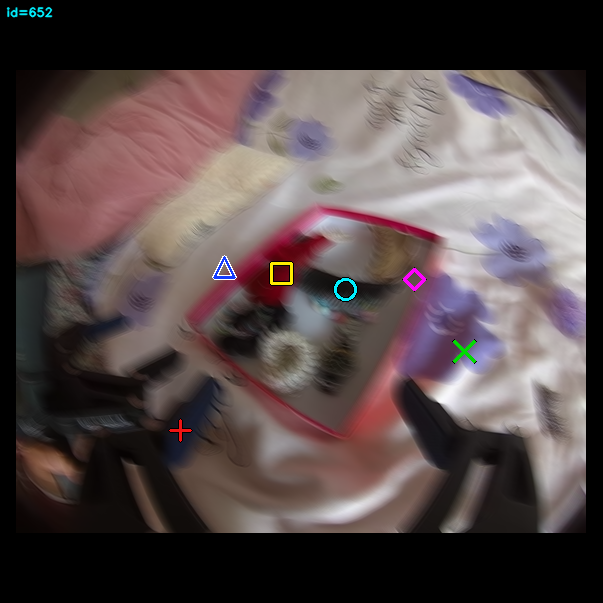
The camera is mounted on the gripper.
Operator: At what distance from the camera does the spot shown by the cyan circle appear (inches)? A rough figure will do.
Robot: 9 inches
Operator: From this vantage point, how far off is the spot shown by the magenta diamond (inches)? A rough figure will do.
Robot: 10 inches
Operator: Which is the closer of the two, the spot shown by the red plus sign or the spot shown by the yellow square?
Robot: The spot shown by the red plus sign
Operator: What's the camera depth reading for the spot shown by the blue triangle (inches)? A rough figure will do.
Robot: 13 inches
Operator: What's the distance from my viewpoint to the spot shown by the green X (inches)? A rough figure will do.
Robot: 7 inches
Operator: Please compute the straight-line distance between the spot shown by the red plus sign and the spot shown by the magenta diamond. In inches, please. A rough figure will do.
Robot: 11 inches
